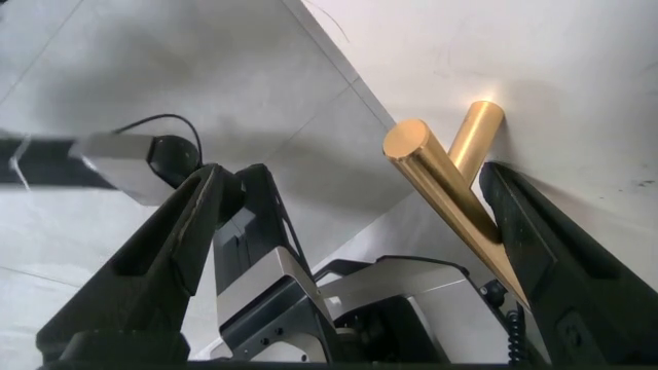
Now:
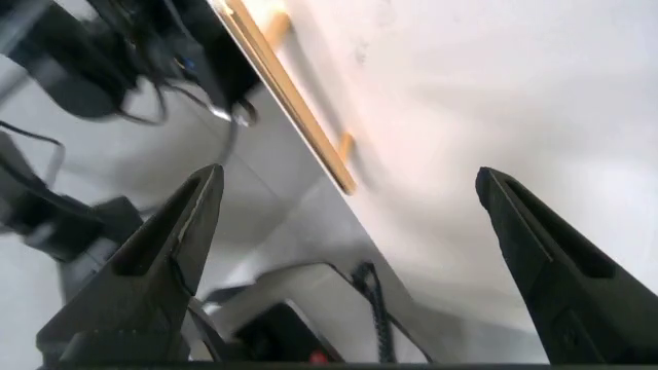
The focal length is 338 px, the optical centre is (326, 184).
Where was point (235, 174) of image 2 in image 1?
[372, 152]
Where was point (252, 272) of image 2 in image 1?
[374, 249]
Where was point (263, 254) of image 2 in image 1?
[388, 234]
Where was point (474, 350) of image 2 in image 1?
out of view
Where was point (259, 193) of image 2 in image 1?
[394, 174]
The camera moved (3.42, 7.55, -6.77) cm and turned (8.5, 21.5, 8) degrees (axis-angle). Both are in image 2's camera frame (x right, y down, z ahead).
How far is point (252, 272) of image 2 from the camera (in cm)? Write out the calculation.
Match in image 1: (374, 249)
Lens distortion: small
Corrected for the turn = (374, 249) rotated by (-8.5, -21.5, -8) degrees = (258, 306)
Parallax in y = 306 - 272 = 34 px
Pixels from centre = 306 - 184 = 122 px
Depth = (focal length · move down - pixels from centre · move ahead) / parallax = (338 · 7.55 - 122 · (-6.77)) / 34 = (2551.9 - (-825.94)) / 34 = 3377.84 / 34 = 99.3 cm
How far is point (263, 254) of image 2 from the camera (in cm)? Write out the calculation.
Match in image 1: (388, 234)
Lens distortion: small
Corrected for the turn = (388, 234) rotated by (-8.5, -21.5, -8) degrees = (270, 287)
Parallax in y = 287 - 254 = 33 px
Pixels from centre = 287 - 184 = 103 px
Depth = (focal length · move down - pixels from centre · move ahead) / parallax = (338 · 7.55 - 103 · (-6.77)) / 33 = (2551.9 - (-697.31)) / 33 = 3249.21 / 33 = 98.5 cm
